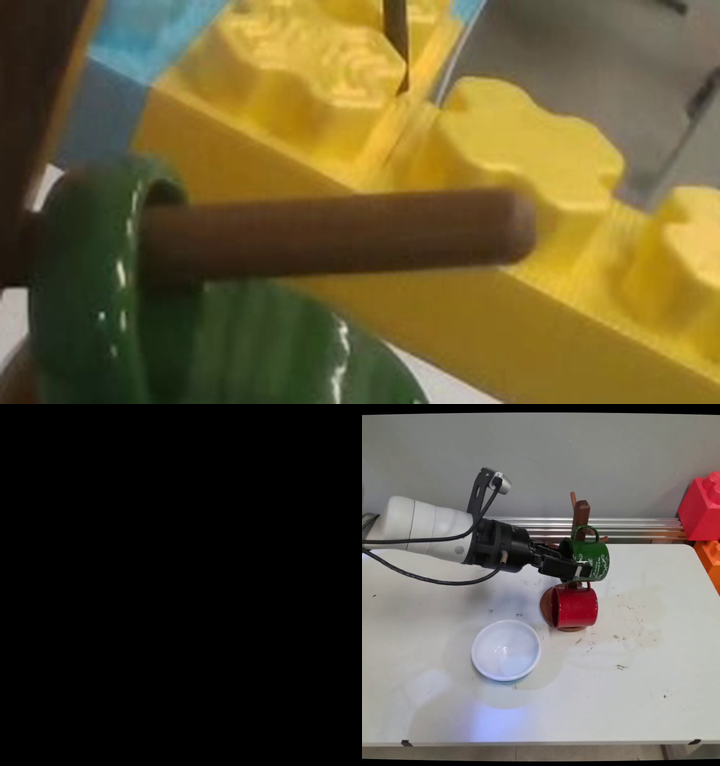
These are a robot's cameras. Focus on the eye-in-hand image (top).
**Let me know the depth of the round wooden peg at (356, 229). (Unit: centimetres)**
Depth: 15.6 centimetres.

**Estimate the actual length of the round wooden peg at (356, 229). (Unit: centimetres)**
I'd say 4.0 centimetres.

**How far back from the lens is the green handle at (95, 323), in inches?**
Roughly 6.1 inches from the viewpoint.

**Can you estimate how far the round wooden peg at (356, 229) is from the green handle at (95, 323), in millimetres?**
Roughly 28 millimetres.

